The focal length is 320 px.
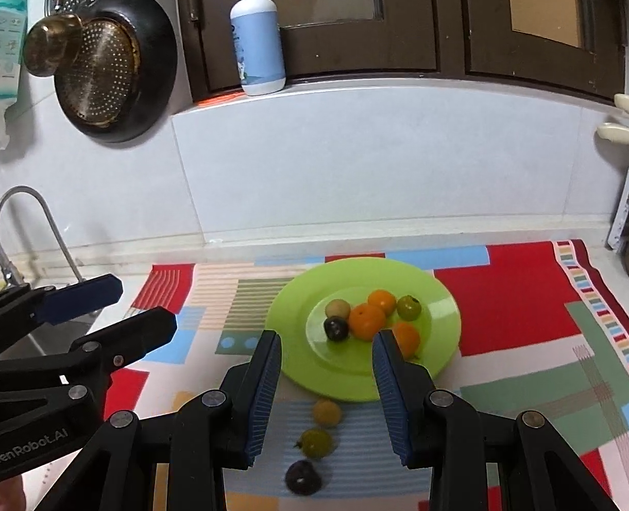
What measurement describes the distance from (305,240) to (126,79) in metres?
0.335

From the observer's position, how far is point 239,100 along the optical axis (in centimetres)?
35.9

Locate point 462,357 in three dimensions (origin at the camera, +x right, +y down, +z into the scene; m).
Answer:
(0.157, 0.110, 0.301)

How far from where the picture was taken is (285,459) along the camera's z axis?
0.236 m

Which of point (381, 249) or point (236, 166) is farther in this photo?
point (381, 249)

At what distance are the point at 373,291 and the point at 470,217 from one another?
0.616 ft

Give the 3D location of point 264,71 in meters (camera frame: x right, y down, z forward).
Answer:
(-0.064, -0.227, 0.343)

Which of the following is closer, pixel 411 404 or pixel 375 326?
pixel 411 404

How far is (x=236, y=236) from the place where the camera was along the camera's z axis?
473 mm

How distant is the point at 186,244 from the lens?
0.483 m

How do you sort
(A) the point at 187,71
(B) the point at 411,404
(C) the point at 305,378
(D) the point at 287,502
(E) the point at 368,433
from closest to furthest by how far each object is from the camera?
(B) the point at 411,404 → (D) the point at 287,502 → (E) the point at 368,433 → (C) the point at 305,378 → (A) the point at 187,71

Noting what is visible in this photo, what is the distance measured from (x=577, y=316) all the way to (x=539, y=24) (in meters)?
0.441

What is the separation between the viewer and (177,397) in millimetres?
299

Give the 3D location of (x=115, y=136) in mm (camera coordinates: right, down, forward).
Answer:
(-285, -168, 364)

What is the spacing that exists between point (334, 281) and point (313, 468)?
0.241 meters

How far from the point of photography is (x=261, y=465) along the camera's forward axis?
232mm

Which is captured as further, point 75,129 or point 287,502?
point 75,129

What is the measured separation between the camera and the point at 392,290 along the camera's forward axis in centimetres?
39.1

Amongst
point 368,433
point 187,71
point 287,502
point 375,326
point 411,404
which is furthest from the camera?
point 187,71

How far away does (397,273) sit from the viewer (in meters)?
0.407

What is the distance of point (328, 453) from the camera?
238 millimetres

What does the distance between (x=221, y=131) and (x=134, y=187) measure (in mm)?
179

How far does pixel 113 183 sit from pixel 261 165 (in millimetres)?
258
